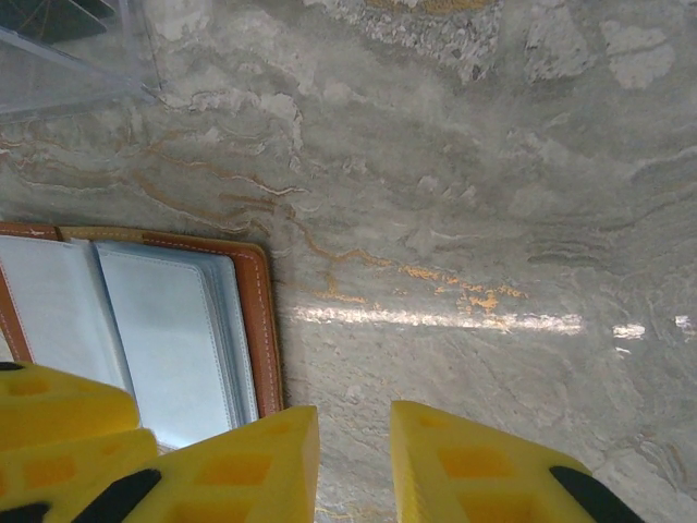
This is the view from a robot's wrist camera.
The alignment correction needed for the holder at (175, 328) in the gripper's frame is 68 mm left and 21 mm down.
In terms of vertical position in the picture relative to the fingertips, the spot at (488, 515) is further down.
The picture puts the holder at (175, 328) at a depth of 163 mm.
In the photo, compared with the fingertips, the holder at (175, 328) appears higher.
